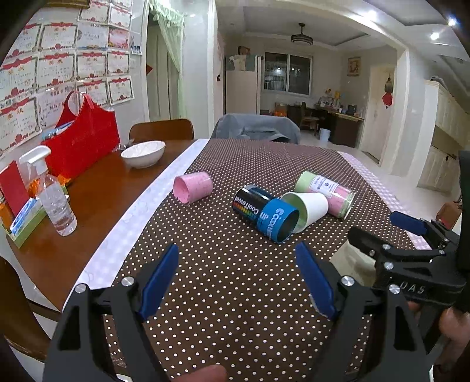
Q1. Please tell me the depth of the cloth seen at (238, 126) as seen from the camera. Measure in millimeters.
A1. 992 millimeters

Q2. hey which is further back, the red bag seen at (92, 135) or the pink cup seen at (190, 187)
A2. the red bag

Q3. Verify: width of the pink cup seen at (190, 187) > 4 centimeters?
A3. yes

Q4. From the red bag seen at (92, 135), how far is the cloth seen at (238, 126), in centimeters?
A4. 79.0 centimeters

